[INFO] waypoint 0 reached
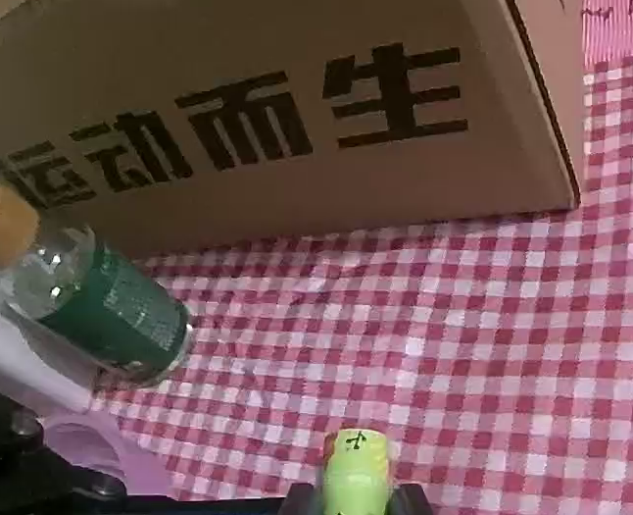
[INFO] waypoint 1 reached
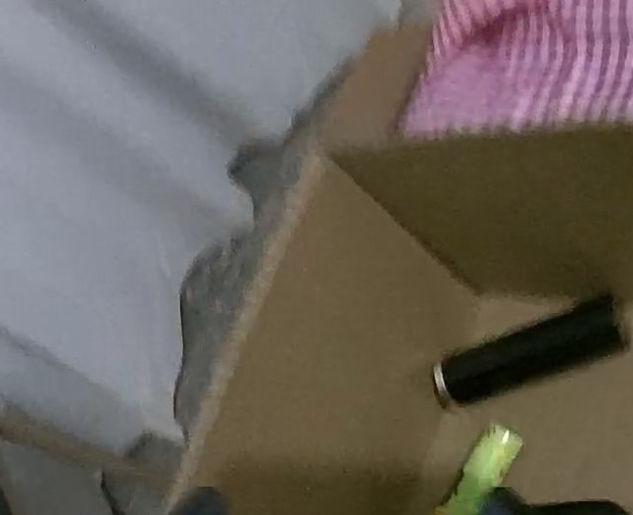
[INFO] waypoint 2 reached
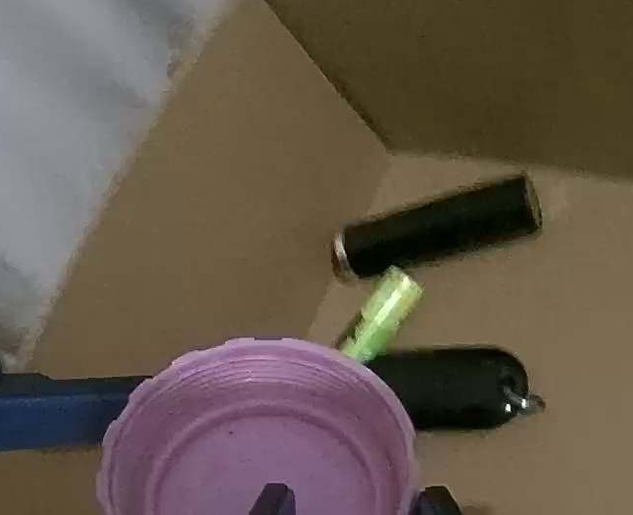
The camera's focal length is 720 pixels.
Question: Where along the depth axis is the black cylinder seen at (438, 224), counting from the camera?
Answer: 10.7 in

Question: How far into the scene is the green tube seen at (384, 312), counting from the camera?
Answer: 10.8 in

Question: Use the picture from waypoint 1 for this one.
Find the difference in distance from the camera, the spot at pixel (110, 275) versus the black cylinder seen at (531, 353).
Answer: 35.0 in

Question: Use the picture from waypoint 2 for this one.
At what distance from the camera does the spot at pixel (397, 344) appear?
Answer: 11.1 in

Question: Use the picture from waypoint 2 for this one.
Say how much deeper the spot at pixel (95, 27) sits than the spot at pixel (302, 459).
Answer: 38.5 in

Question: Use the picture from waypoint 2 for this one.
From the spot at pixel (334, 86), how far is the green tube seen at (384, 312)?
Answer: 3.6 in

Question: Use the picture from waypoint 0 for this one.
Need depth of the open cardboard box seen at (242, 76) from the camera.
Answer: 6.5 in

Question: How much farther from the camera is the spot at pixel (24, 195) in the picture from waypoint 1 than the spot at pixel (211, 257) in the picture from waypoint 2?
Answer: 31.6 in

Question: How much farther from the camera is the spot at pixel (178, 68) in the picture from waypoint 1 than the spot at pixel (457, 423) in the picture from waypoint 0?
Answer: 40.5 in

